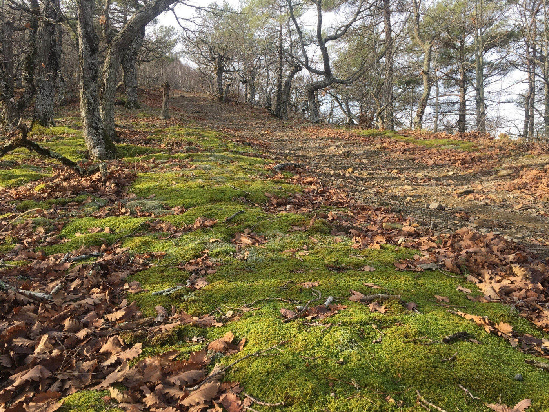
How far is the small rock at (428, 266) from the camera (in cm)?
318.4
